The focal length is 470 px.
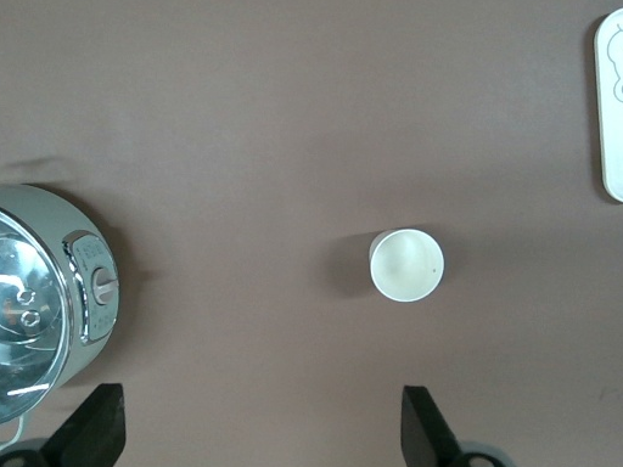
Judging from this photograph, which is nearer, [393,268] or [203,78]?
[393,268]

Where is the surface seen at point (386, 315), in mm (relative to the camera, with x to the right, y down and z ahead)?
(93, 102, 592)

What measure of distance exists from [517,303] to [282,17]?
0.446 meters

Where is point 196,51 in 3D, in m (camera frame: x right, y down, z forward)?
(-0.135, -0.214, 0.546)

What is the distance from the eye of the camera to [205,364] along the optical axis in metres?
0.597

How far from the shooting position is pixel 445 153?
1.861 feet

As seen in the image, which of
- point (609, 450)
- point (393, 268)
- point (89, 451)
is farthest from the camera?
point (609, 450)

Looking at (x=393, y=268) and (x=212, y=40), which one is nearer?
(x=393, y=268)

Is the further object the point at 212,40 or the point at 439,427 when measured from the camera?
the point at 212,40

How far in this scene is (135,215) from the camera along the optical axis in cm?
57.1

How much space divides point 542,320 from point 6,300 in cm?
62.5

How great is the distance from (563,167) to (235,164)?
0.392 metres

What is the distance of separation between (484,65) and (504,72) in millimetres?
24

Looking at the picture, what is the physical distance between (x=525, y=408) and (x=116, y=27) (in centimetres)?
68.8

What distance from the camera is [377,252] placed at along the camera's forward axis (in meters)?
0.497

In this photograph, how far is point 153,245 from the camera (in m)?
0.576

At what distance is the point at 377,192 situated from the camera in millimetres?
572

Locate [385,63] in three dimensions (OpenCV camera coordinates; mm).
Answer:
(85, -198, 552)

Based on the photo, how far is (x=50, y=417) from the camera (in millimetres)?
605

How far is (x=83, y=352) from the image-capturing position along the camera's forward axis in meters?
0.498

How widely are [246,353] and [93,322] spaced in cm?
19.2

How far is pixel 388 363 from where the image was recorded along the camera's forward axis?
60.0 centimetres

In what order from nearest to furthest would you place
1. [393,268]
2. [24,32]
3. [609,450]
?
1. [393,268]
2. [24,32]
3. [609,450]
